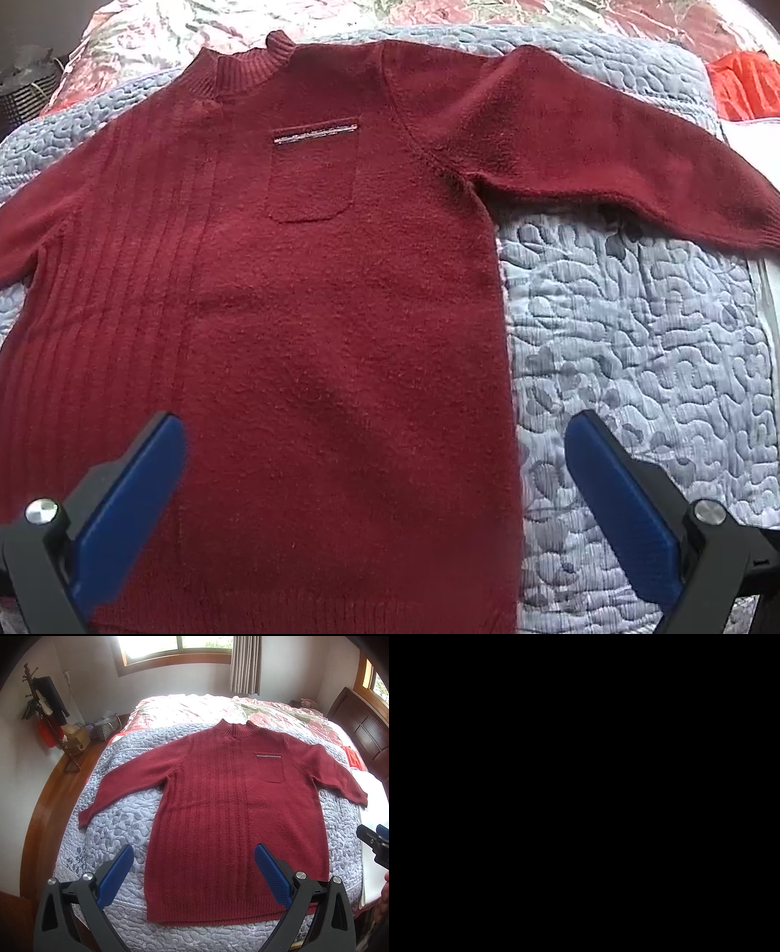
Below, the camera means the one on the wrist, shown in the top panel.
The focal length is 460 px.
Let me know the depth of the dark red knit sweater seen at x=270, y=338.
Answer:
Around 0.335m
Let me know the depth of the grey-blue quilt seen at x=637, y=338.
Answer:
Around 0.337m
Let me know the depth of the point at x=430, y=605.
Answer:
Around 0.259m
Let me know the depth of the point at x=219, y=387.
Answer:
Around 0.321m
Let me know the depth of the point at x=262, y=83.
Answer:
Around 0.424m
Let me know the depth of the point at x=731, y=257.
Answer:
Around 0.355m
